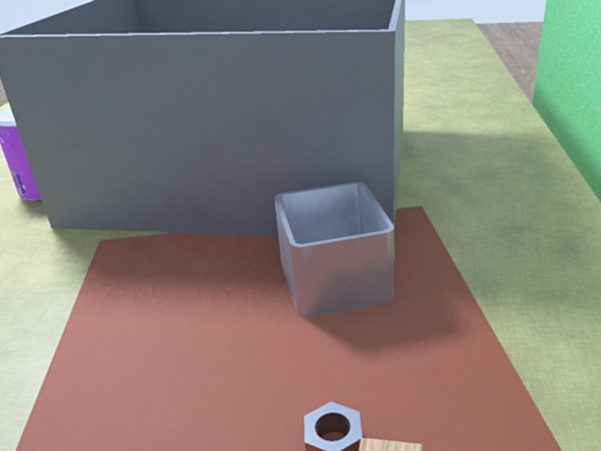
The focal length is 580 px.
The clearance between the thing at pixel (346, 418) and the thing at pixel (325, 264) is 4.8 inches.
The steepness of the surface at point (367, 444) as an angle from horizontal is 1°.
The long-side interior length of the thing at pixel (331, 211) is 3.8 inches.
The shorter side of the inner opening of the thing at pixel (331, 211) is 3.3 inches.
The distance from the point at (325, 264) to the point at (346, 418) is 5.7 inches.
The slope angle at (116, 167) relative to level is 90°.
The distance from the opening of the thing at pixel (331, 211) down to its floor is 2.9 inches.
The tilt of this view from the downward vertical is 60°.
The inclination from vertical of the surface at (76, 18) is 0°.
